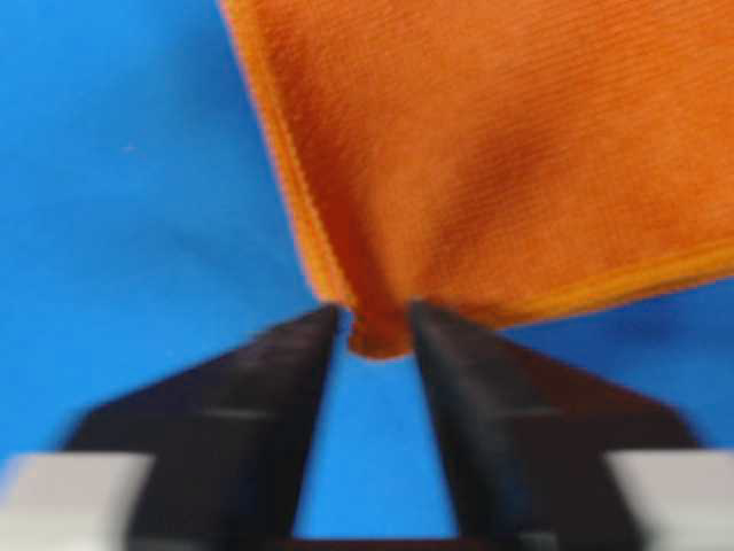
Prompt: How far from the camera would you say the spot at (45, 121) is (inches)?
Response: approximately 8.2 inches

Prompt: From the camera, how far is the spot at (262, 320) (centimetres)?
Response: approximately 19.8 centimetres

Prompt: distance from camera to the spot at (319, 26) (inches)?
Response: approximately 7.1 inches

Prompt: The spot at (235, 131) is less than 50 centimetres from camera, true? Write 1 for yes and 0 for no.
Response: 1

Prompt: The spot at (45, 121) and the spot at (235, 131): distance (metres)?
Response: approximately 0.058 metres

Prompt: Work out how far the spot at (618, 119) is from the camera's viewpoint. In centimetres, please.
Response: approximately 17.4 centimetres

